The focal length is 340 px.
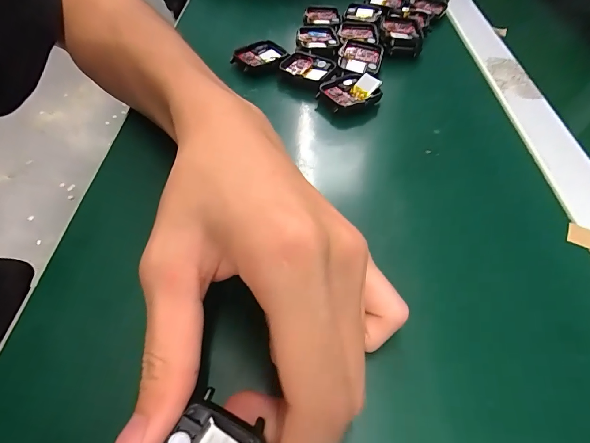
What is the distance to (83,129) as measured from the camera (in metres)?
1.37

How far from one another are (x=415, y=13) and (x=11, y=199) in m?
1.36

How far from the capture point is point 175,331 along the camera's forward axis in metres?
0.12

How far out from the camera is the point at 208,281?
12.9 centimetres

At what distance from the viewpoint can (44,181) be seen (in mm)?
1199

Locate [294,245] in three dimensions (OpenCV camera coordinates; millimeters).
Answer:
(0, 7, 101)

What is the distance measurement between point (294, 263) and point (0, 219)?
55.36 inches

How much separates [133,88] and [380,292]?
192 millimetres

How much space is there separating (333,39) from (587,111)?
713 mm

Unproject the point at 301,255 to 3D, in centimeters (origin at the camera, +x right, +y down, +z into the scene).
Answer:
(0.2, 1.0, 10.0)

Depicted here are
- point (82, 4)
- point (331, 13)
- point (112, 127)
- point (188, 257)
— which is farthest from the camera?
point (112, 127)

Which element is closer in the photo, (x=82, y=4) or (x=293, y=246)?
(x=293, y=246)

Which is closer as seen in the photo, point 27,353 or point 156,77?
point 27,353

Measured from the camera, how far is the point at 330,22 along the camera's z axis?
338 mm

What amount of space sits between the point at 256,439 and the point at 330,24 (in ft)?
1.14

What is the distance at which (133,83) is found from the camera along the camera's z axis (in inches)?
8.29

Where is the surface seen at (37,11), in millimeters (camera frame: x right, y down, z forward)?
(-191, -156, 251)

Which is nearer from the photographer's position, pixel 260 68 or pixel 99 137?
pixel 260 68

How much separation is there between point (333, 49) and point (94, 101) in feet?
4.59

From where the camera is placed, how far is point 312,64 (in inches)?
11.48

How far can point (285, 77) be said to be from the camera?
0.928ft

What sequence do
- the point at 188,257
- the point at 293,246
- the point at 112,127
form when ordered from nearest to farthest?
the point at 293,246, the point at 188,257, the point at 112,127

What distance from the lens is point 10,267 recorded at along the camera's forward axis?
35.0cm
